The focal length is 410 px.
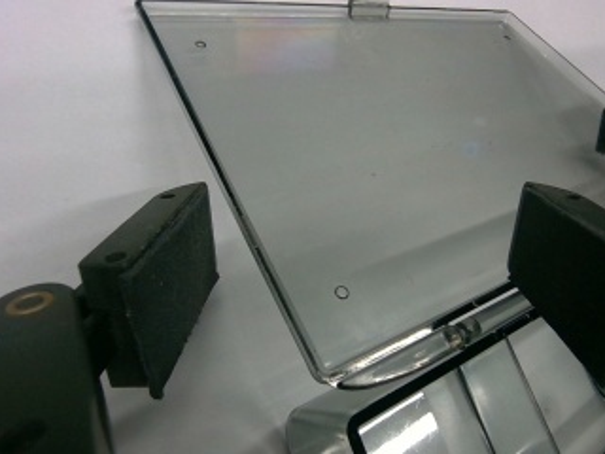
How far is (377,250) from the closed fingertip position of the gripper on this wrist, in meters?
0.029

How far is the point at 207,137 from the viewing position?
127 millimetres

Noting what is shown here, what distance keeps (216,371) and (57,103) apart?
85mm

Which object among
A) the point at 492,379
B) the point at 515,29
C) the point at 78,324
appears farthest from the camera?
the point at 515,29

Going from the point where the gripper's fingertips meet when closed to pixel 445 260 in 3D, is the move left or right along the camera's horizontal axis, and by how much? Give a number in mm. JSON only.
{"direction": "right", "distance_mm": 34}

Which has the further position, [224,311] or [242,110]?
[242,110]

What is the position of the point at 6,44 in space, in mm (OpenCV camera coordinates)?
(-81, -50, 118)

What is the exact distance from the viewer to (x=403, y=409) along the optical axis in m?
0.122

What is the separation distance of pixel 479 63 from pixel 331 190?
116 millimetres

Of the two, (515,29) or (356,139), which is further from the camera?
(515,29)

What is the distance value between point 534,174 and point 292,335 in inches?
5.32

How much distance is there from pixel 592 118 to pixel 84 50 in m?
0.240

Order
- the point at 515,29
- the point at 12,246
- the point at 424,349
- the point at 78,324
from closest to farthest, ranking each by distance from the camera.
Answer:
the point at 78,324 < the point at 424,349 < the point at 12,246 < the point at 515,29

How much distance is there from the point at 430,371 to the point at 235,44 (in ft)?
0.408

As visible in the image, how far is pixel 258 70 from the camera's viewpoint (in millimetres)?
145

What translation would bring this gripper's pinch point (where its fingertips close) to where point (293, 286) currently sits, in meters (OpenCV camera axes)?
(-0.021, 0.016, 0.013)

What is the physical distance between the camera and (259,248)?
121 millimetres

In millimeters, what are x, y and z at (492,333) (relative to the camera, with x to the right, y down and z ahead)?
(43, 24, 89)

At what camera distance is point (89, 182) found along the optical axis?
0.114 metres

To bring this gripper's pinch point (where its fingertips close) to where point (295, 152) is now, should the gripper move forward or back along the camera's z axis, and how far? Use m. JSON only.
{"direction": "forward", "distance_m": 0.029}

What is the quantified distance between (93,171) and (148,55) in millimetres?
43

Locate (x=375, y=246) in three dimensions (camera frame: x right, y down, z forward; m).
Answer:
(0.025, 0.007, 0.138)

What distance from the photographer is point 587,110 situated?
214 mm

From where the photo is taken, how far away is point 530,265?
0.079m

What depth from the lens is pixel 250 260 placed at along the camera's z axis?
0.400 ft

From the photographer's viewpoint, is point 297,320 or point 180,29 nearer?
point 297,320

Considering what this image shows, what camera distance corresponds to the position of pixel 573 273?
0.217 feet
